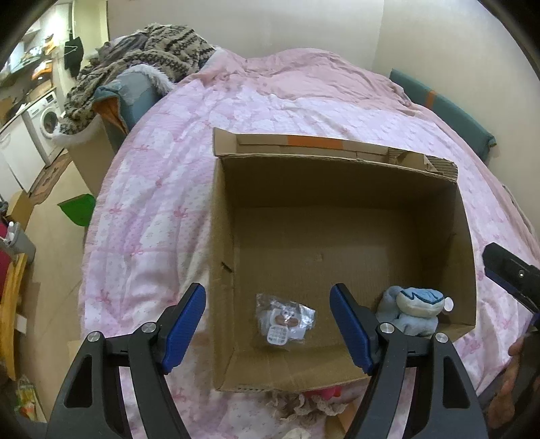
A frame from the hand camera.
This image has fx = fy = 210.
[request] is the spot at pixel (304, 276) behind the spot at pixel (250, 142) depth-wise
Answer in JSON.
[reply] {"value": false}
[request] How far is the spot at pixel (362, 89) from where the picture was taken (millimetres)? No need to be exact. Answer in JSON.
[reply] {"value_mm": 886}
[request] Is the spot at pixel (114, 234) more in the foreground than the spot at pixel (338, 125)? Answer in JSON.
[reply] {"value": true}
[request] How far does the spot at pixel (163, 349) lie from the point of view of this shot (millimetres)? No need to be exact. Answer in JSON.
[reply] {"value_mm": 62}
[request] Estimate the distance from the camera to the spot at pixel (117, 201). In millimetres, please. No need to be exact. Answer in JSON.
[reply] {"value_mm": 258}
[request] Not the pixel distance, the real one: how far is the spot at pixel (338, 125) from the spot at pixel (362, 89) (millimetres)? No need to be exact. Answer in JSON.
[reply] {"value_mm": 706}
